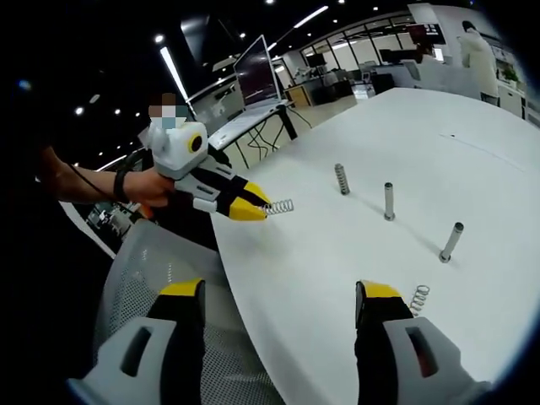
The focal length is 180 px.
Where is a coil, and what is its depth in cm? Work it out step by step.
Position in the image: (283, 206)
Edge pixels: (263, 210), (293, 204)
Apparent size = √((293 - 263)² + (210 - 204)²) = 31 px
Physical size ≈ 4.1 cm
Distance from the camera = focal length · physical size / apparent size = 180 · 4.1 / 31 = 23.8 cm
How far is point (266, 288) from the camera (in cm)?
22.9
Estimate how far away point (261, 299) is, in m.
0.22
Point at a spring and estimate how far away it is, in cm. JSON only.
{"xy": [340, 172], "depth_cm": 26.9}
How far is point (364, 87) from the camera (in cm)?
384.2
